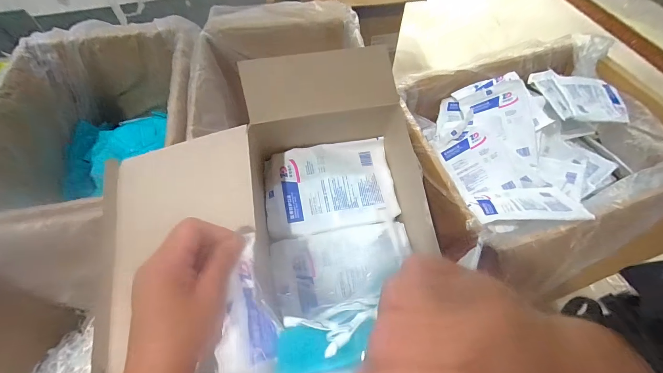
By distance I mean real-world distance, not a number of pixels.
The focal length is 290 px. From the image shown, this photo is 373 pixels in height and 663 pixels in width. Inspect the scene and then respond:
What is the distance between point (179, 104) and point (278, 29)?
1.172 feet

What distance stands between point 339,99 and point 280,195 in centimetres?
15.6

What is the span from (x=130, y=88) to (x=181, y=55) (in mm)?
325

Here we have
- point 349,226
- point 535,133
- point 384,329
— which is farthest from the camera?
point 535,133

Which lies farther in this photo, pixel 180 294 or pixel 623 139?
pixel 623 139

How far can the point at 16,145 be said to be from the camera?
2.261 ft

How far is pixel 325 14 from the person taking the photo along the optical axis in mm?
804

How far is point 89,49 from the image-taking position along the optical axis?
808mm

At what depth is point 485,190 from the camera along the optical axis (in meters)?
0.636

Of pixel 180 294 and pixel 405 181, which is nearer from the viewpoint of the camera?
pixel 180 294

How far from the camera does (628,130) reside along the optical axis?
2.276ft

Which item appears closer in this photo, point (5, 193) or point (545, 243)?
point (545, 243)

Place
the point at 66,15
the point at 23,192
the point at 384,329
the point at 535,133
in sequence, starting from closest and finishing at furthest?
the point at 384,329 → the point at 535,133 → the point at 23,192 → the point at 66,15

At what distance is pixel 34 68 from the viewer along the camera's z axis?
0.780 m

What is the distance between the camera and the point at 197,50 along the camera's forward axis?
74.4cm

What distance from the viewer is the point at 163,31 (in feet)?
2.666

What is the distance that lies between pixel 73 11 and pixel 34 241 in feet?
5.491

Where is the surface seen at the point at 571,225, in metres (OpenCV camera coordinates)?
(0.404, 0.065, 0.489)

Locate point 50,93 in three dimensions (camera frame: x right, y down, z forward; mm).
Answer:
(-786, -260, 814)

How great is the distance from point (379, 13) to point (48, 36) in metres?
1.152

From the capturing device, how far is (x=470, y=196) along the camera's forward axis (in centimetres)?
61.4

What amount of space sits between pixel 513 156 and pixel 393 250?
415mm

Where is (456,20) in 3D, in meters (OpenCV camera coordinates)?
(0.797, -1.058, 1.860)
